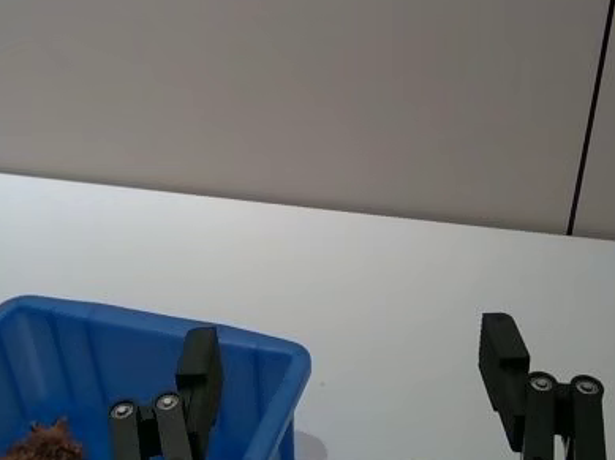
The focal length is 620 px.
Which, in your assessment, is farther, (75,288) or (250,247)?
(250,247)

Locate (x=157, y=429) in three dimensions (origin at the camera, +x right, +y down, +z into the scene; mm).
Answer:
(-34, 45, 145)

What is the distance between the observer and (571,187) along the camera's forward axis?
516 millimetres

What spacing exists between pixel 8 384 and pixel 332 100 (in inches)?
12.76

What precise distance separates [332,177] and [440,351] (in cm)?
21.1

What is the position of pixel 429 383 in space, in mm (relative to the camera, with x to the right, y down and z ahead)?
(77, 95, 395)

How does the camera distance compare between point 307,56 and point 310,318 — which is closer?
point 310,318

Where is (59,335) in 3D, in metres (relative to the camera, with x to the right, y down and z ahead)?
(-0.137, 0.058, 0.355)

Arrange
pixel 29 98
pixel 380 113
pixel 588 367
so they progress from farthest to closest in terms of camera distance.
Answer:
pixel 29 98, pixel 380 113, pixel 588 367

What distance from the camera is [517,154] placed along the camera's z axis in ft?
1.686

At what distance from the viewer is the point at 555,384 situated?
0.145 metres

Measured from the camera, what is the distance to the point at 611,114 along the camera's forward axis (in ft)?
1.564

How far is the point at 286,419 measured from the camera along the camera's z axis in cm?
28.5

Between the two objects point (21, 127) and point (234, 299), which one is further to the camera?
point (21, 127)

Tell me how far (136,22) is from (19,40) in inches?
4.85

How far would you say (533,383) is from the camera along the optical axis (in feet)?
0.482

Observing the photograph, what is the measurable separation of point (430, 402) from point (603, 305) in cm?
16.4

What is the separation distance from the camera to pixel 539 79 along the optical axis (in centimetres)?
47.8

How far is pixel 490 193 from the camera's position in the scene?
539 mm

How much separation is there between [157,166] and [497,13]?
0.346 meters

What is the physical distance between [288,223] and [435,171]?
0.452ft

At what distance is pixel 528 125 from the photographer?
1.636 feet

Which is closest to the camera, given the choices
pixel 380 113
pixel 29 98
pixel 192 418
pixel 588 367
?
pixel 192 418
